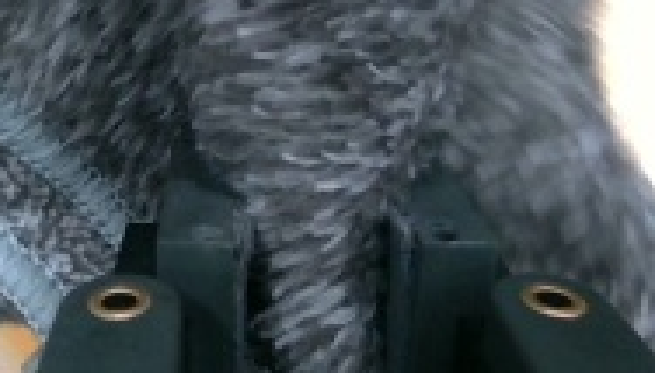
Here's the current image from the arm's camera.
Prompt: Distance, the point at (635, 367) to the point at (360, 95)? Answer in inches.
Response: 1.4

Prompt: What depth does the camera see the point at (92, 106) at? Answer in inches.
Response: 3.3

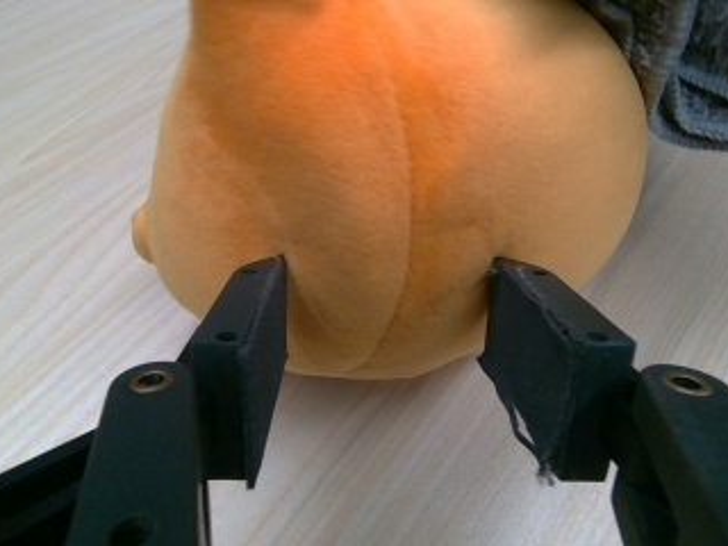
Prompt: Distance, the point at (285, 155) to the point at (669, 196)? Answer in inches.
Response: 7.3

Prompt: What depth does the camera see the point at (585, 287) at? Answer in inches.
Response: 7.6

